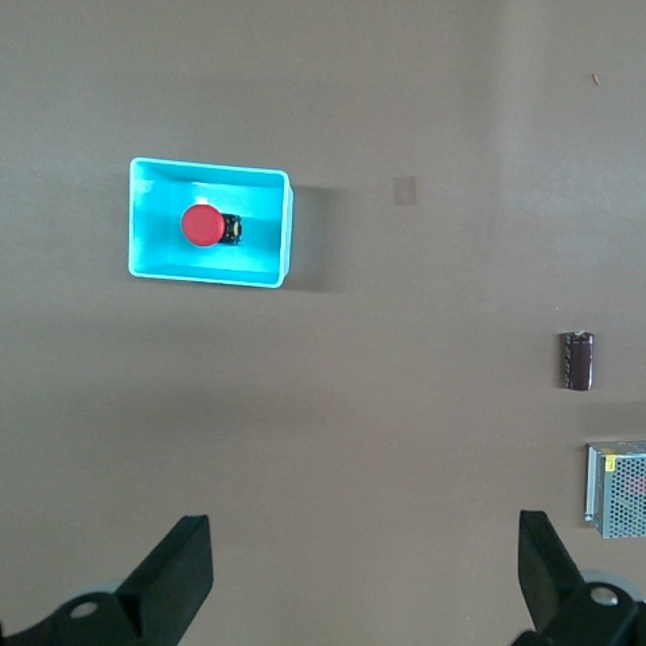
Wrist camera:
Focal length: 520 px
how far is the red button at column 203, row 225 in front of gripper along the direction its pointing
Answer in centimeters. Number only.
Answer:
32.5
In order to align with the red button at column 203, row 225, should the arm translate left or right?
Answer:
left
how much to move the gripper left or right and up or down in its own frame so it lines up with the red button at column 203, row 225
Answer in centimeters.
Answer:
left: 17.1, up: 12.9
